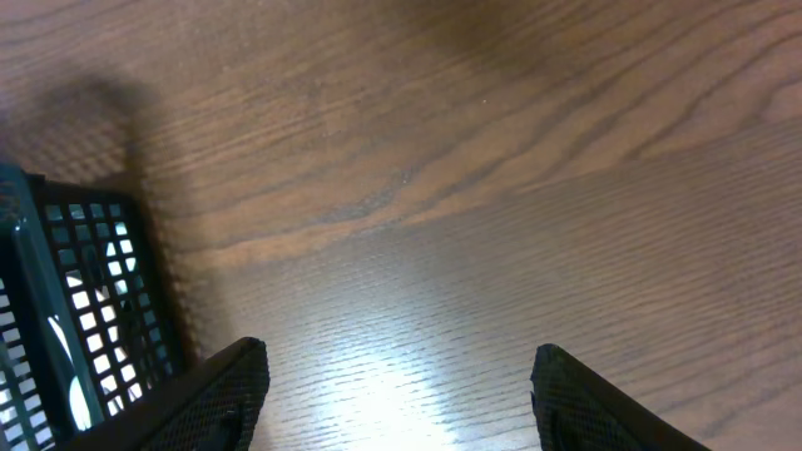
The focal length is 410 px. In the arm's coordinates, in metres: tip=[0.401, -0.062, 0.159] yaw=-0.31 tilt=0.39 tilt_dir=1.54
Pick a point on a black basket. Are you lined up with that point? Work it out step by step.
Black basket: at (90, 346)
Where the gripper would land: (428, 263)
Offset right in the image ≈ -0.179 m
Offset up in the image ≈ -0.039 m
Image right, in the arm's axes = (cos(yaw), sin(yaw)) = (cos(-0.31), sin(-0.31)) = (0.952, -0.305)
Image up, in the arm's axes = (-sin(yaw), cos(yaw)) = (0.305, 0.952)
Move = offset right × image right + offset up × image up = -0.179 × (0.952, -0.305) + (-0.039) × (0.305, 0.952) = (-0.182, 0.017) m
New position = tip + move = (0.401, -0.062) + (-0.182, 0.017) = (0.219, -0.045) m
Distance to move = √((-0.182)² + 0.017²) = 0.183 m
Lined up (within 0.02 m)? 0.183 ≥ 0.02, so no
